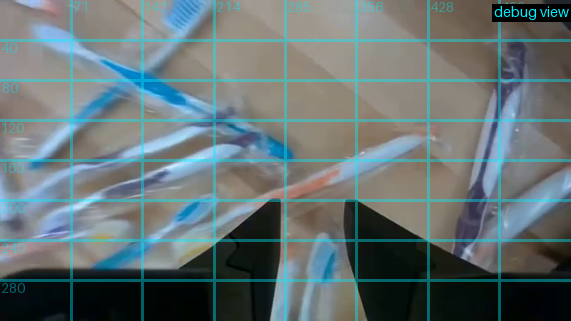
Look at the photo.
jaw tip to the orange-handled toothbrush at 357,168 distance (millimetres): 76
